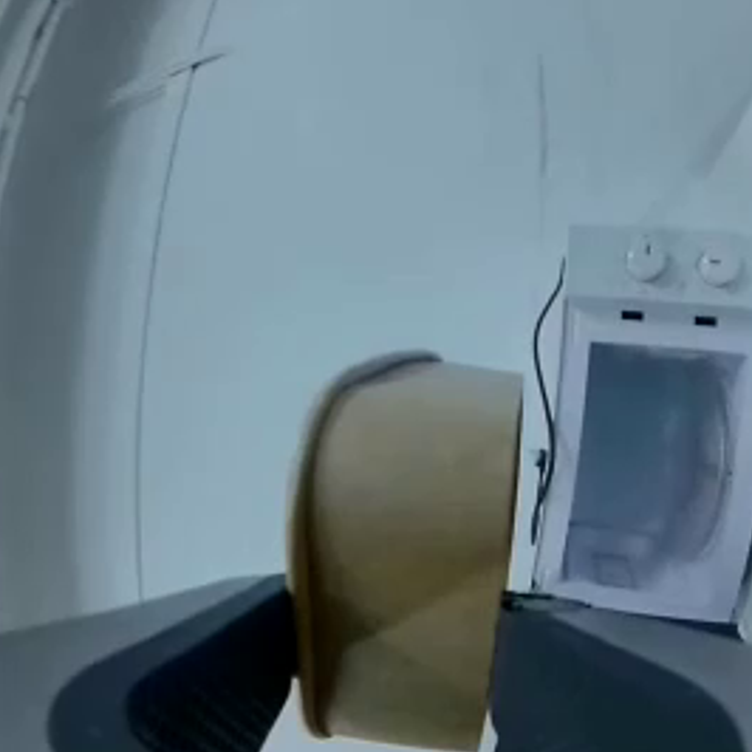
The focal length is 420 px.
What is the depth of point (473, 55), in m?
0.84
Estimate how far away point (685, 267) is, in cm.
39.9
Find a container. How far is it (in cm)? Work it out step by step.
Location: (400, 547)
Endpoints: (288, 535), (507, 562)
Apparent size = √((507 - 288)² + (562 - 535)²) = 221 px
Actual size ≈ 4.7 cm
Depth = focal length · actual size / apparent size = 420 · 4.7 / 221 = 8.9 cm
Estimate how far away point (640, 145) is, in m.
0.70
